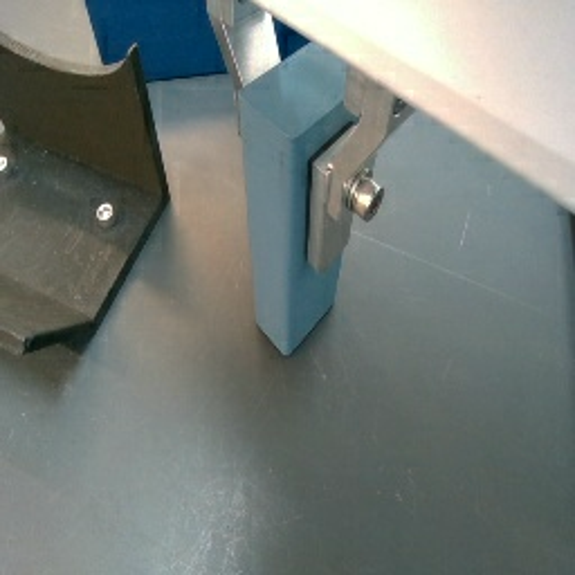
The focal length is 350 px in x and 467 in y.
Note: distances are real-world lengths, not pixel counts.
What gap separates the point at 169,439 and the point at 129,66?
0.13 m

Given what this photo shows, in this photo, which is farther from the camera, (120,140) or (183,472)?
(120,140)

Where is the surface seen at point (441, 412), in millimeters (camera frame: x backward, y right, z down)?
(-174, 80, 47)

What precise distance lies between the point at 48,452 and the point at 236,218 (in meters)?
0.13

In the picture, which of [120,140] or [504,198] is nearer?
[120,140]

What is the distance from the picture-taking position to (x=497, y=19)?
0.06 meters

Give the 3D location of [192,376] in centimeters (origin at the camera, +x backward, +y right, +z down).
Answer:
(-17.5, -4.5, 3.3)

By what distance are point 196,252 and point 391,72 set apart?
0.15 meters

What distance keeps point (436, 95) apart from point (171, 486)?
0.15 meters

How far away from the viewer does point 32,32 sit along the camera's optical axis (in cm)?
29.1

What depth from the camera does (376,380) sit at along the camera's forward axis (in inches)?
7.08

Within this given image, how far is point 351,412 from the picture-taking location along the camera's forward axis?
0.566ft

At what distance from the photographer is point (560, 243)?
0.23m

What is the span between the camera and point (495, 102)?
6.0 cm

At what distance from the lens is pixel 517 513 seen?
0.514 ft

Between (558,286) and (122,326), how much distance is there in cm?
25.4

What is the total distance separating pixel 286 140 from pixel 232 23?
3.7 cm

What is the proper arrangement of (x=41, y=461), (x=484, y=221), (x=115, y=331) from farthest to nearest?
(x=484, y=221) → (x=115, y=331) → (x=41, y=461)

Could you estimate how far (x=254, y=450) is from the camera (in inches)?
6.39

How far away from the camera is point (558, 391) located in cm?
18.2

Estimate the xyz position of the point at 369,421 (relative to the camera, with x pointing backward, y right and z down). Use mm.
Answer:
(-171, 43, 49)

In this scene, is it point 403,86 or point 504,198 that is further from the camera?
point 504,198

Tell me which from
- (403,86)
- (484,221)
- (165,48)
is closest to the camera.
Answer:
(403,86)
